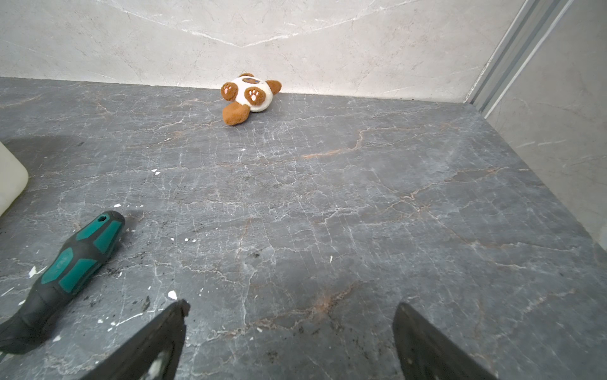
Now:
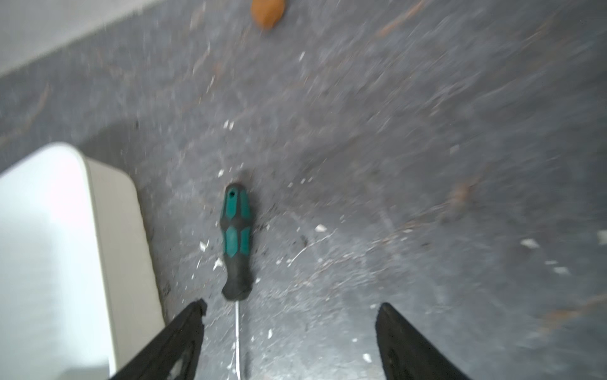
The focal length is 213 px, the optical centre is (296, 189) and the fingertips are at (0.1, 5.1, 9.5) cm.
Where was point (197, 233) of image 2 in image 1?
[41, 254]
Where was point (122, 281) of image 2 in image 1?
out of view
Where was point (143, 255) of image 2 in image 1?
out of view
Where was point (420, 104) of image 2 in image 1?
[315, 212]
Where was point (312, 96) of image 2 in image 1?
[235, 176]
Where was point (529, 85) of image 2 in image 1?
[399, 229]
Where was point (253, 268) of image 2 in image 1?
[65, 319]
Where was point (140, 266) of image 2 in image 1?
out of view
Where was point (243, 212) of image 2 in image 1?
[98, 241]
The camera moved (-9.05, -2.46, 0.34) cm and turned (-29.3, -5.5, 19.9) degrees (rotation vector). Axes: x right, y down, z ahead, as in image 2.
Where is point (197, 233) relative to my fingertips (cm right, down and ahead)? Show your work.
In image 1: (41, 254)
Lens distortion: small
With the camera's turn undone = (41, 254) rotated by (29.3, 5.5, -19.9) degrees = (119, 209)
Shift in x = 119 − 197 = -78 px
Pixels from centre = 119 − 296 = -177 px
Depth = (focal length × move right − pixels from centre × move ahead) ÷ shift = (213 × (-9.05) − (-177) × 0.34) ÷ (-78) = (-1927.65 − (-60.18)) ÷ (-78) = -1867.47 ÷ (-78) = 23.9 cm
Right of the camera ≈ -11.2 cm
Down from the camera ≈ 4.6 cm
Offset = (right, down, depth) − fingertips = (-11.2, 4.6, 23.9) − (0.1, 5.1, 9.5) = (-11.3, -0.5, 14.4) cm
Between the fingers? no
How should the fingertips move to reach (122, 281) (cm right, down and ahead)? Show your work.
In image 1: out of view, so can't triangulate
Depth by eye ≈ 18.8 cm
Right of the camera ≈ -15.4 cm
Down from the camera ≈ 7.5 cm
Offset = (right, down, depth) − fingertips = (-15.4, 7.5, 18.8) − (0.1, 5.1, 9.5) = (-15.5, 2.4, 9.3) cm
Between the fingers? no
